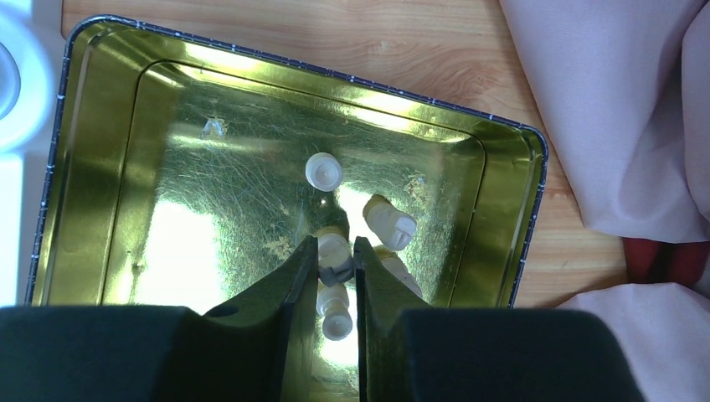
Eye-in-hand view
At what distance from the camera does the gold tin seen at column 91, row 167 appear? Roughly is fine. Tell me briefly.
Maybe 13 centimeters.
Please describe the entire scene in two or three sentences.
A shallow, gold-coloured metal container with a scratched, reflective interior rests on a light wood-grain surface, and several small pale cylindrical objects stand or lie inside it beneath a black gripper. Pale pinkish-lilac fabric lies to the right, with a patch of dark red visible between its folds. Part of a white object with a rounded feature is visible at the left edge.
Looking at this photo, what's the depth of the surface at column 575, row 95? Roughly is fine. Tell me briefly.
Maybe 16 centimeters.
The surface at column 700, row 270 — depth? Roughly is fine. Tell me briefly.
It's about 19 centimeters away.
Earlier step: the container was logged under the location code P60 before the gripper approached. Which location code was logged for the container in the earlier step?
The location code logged for the container was P60.
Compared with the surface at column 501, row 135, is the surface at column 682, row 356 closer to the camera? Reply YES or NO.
NO
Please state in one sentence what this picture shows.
A dark two-fingered gripper is positioned over a shiny gold metal tray holding several small whitish cylindrical objects.
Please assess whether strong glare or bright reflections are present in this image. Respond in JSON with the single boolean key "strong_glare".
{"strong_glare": true}
